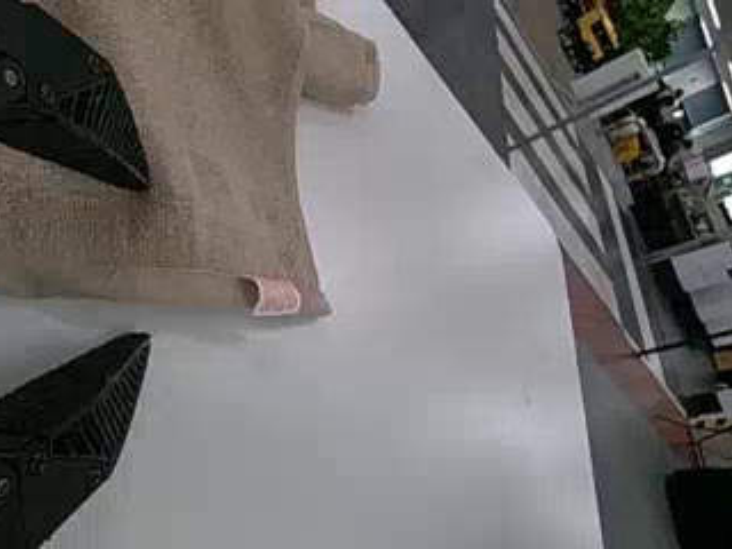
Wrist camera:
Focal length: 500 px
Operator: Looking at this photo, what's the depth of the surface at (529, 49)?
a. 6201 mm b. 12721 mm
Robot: a
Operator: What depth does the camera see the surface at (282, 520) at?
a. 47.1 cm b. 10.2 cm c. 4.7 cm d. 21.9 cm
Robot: d
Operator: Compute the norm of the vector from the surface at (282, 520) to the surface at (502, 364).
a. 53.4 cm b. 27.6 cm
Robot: b
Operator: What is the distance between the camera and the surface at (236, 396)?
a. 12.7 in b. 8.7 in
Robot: b
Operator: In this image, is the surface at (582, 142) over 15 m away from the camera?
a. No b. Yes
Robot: a
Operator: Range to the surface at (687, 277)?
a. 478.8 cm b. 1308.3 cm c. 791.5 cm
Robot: c
